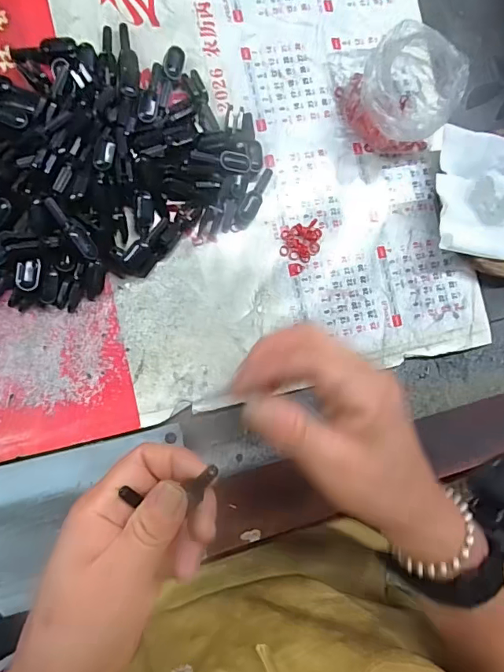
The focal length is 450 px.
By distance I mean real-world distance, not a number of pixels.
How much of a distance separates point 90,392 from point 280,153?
0.720 feet

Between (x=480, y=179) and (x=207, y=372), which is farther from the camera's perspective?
(x=480, y=179)

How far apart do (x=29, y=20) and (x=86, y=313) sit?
20.3 centimetres

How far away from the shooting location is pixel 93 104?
0.294m

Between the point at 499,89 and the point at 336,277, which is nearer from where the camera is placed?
the point at 336,277

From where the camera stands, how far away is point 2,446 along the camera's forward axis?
28.9 cm

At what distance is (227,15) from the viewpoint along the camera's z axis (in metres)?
0.334

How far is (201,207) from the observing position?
0.316m

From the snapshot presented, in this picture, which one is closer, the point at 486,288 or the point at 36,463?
the point at 36,463

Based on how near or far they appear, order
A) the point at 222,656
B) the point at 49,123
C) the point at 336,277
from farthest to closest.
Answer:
the point at 336,277 > the point at 49,123 > the point at 222,656

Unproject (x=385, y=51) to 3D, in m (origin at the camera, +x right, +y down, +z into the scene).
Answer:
(0.088, -0.188, 0.301)

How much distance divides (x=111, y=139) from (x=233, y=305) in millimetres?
135

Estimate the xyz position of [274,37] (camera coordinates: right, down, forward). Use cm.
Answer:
(1.6, -22.2, 33.8)

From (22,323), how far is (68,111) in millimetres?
140

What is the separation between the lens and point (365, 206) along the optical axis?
34.5 centimetres

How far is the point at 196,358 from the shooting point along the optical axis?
31.7 cm

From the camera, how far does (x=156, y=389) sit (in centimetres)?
31.0

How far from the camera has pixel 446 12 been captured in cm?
36.7

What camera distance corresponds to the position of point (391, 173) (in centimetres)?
35.2

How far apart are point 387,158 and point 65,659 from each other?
37.1cm

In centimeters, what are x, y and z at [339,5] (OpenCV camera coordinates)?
(6.7, -25.3, 35.0)

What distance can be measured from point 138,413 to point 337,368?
15.2 cm

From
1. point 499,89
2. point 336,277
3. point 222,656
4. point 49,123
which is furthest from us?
point 499,89
